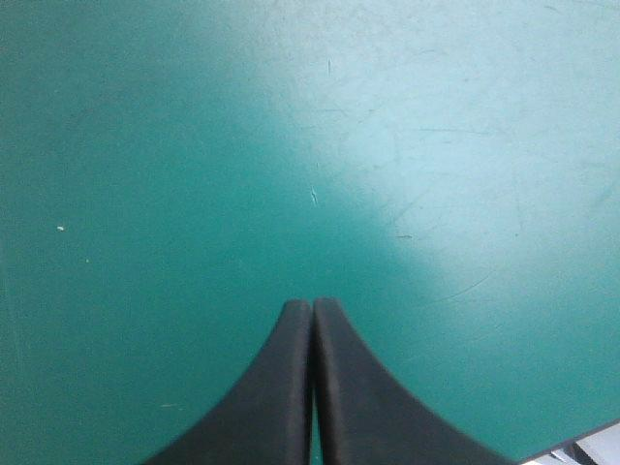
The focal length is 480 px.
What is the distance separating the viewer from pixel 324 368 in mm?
87

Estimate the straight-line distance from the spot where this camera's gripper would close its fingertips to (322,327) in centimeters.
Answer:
2.2

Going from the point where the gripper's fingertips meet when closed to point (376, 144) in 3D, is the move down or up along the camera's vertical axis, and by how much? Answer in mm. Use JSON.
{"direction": "up", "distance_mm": 65}

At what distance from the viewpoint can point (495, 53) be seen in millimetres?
243

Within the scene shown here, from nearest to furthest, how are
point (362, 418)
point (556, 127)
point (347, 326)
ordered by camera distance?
1. point (362, 418)
2. point (347, 326)
3. point (556, 127)

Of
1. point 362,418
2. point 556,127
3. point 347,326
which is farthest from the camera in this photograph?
point 556,127

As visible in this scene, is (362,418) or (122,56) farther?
(122,56)

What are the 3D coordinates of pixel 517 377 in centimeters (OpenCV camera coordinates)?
(10.7, 8.6, 24.5)

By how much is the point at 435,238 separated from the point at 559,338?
78mm

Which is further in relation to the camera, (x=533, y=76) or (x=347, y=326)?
(x=533, y=76)

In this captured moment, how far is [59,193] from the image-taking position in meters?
0.272

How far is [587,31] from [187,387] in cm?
27.7

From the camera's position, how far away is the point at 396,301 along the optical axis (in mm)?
251

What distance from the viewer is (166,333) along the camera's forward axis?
26.6 centimetres

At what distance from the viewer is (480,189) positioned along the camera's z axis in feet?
0.804

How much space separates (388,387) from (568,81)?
0.717 feet

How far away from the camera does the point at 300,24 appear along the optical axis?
0.253m

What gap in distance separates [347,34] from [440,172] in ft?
0.285

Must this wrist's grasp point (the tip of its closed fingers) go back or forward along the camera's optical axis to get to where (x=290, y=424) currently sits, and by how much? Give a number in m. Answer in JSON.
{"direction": "back", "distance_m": 0.053}

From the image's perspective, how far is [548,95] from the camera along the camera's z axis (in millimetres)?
240

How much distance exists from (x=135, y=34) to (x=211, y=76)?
4.9cm

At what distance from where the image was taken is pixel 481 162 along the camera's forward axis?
0.245 m

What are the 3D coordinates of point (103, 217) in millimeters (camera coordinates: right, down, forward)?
(-113, 5, 269)

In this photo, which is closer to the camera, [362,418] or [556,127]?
[362,418]

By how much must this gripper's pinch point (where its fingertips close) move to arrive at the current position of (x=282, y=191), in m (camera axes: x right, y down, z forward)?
(-0.014, -0.041, 0.137)

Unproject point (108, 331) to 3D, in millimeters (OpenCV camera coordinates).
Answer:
(-111, 69, 270)

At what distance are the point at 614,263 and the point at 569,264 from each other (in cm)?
2.1
